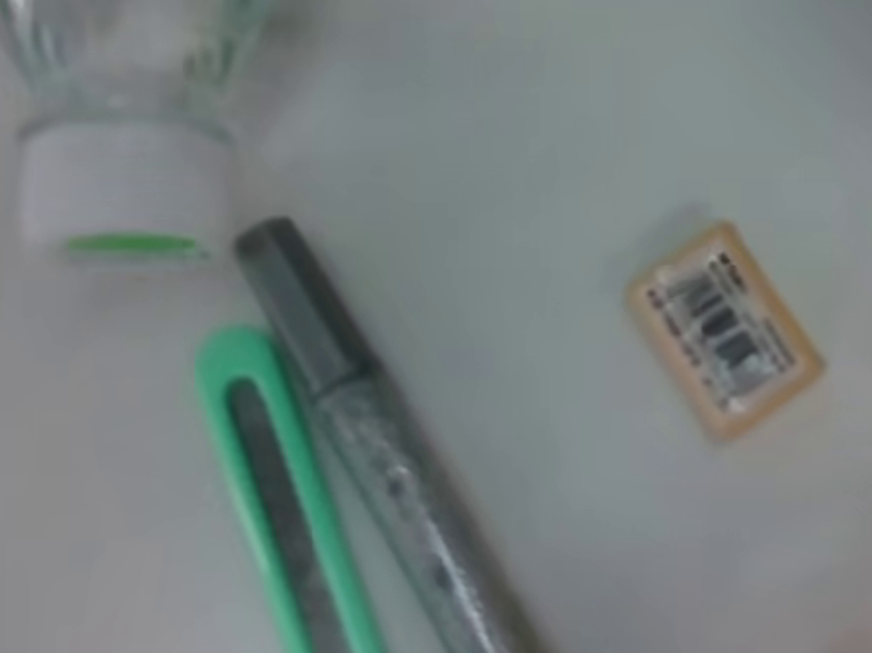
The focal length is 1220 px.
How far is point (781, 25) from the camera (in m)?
0.233
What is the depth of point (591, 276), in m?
0.225
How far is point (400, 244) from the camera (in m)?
0.228
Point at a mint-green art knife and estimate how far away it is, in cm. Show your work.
Pixel: (321, 609)
Edge pixels: (252, 548), (335, 519)
Apparent size = √((335 − 252)² + (548 − 519)²) = 88 px
Real size ≈ 1.5 cm
Distance = focal length × real size ÷ apparent size = 1220 × 1.5 ÷ 88 = 20.8 cm
